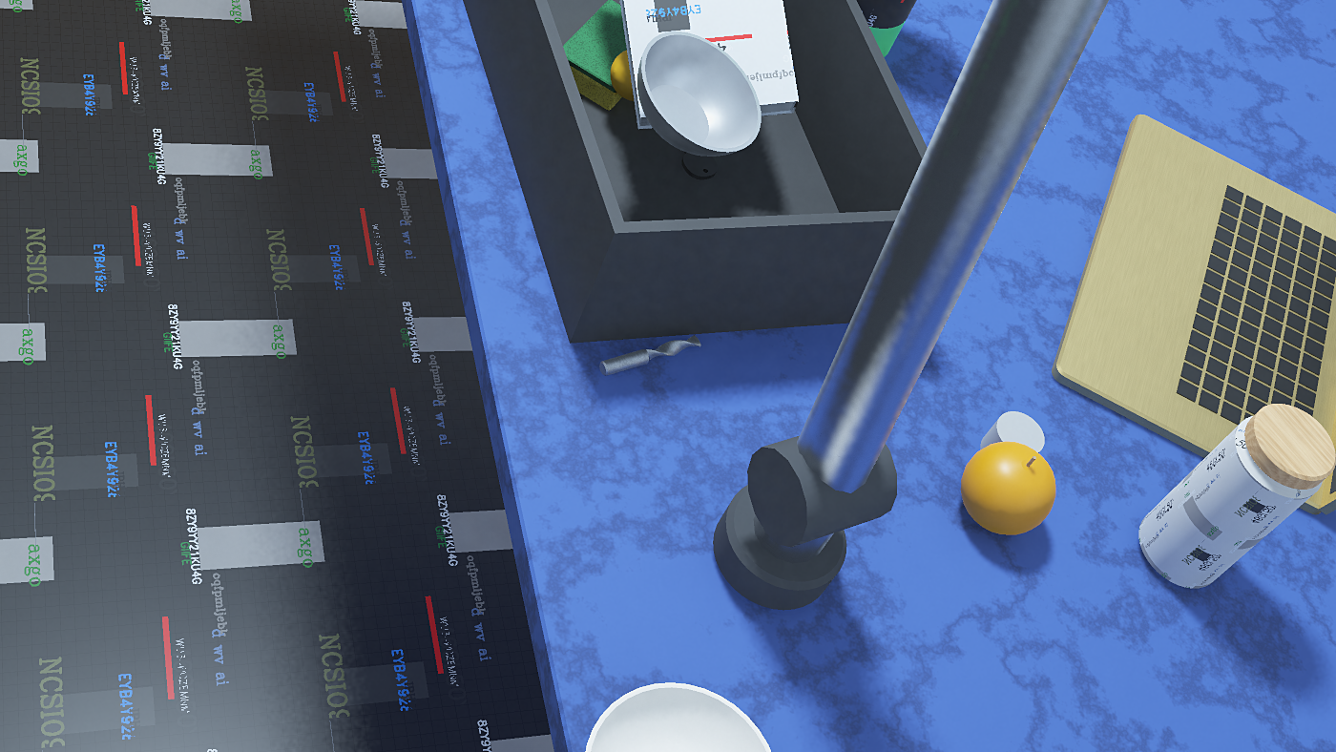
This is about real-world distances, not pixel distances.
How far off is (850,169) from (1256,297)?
1.211 ft

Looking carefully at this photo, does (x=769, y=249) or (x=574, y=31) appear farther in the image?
(x=574, y=31)

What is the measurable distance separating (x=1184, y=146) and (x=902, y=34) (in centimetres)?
26.8

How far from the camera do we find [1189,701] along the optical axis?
1.110 m

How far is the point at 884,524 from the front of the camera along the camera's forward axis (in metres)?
1.122

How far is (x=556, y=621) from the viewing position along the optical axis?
3.300 ft

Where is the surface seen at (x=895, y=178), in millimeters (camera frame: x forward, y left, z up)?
(1201, -167, 144)

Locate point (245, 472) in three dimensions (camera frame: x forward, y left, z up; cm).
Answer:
(202.1, 52.1, -11.9)

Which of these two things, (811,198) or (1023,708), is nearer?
(1023,708)

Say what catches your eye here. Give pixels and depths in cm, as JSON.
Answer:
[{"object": "jar", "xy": [1237, 495], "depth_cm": 108.0}, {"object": "laptop", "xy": [1204, 298], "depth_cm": 133.3}]

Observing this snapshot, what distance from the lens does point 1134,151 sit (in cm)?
141.8

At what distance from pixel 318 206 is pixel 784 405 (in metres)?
1.299

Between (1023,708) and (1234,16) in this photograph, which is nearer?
(1023,708)

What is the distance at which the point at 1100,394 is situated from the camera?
123.9 cm

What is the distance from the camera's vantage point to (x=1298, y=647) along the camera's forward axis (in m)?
1.166

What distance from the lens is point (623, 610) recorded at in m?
1.024

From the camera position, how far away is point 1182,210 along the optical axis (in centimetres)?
139.1

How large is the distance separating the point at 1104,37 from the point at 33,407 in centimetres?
131.2
